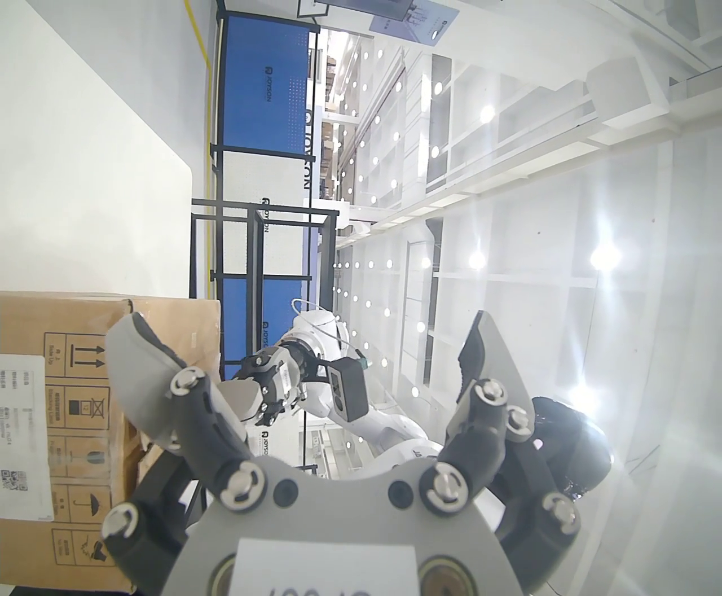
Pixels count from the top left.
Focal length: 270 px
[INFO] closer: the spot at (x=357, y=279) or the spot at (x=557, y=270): the spot at (x=557, y=270)
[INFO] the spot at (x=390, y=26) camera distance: 2.71 meters
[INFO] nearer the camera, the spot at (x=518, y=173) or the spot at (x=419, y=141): the spot at (x=518, y=173)
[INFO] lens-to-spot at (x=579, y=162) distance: 3.73 meters
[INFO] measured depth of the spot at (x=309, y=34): 2.76 meters
